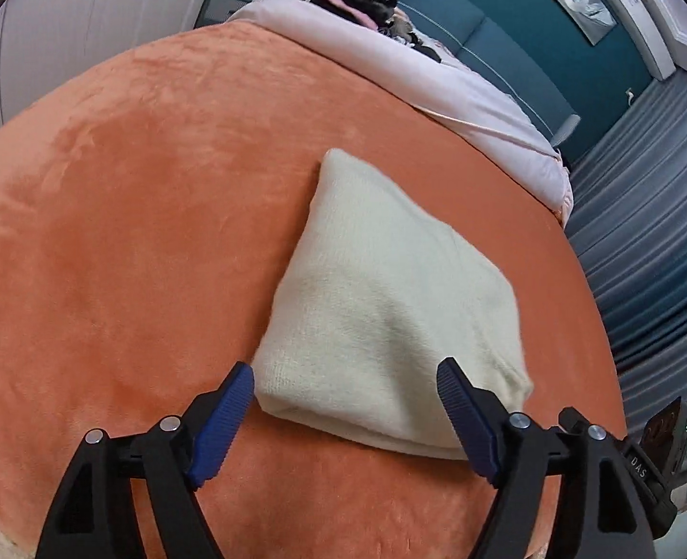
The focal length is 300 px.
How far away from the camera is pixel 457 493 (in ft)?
0.644

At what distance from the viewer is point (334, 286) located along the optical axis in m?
0.178

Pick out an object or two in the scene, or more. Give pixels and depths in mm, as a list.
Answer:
- pink-white duvet (464, 91): 786 mm
- cream knitted garment (383, 298): 183 mm
- orange blanket (129, 221): 178 mm

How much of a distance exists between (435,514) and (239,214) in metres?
0.303

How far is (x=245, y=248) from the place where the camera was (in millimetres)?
225

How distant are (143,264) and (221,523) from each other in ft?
0.570

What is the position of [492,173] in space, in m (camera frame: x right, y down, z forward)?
(0.495, -0.353, 0.848)

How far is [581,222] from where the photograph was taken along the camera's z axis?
1.560 m

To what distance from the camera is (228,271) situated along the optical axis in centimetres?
20.7

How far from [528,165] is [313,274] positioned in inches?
50.63

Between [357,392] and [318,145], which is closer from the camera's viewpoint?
[357,392]

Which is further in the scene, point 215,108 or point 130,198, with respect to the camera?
point 215,108

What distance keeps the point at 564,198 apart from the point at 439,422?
159.1 centimetres

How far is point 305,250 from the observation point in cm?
20.0

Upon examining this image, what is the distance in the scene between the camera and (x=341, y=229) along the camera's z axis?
21.0cm

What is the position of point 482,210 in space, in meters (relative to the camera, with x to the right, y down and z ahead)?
(0.298, -0.150, 0.571)

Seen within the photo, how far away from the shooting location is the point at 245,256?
22.1 centimetres
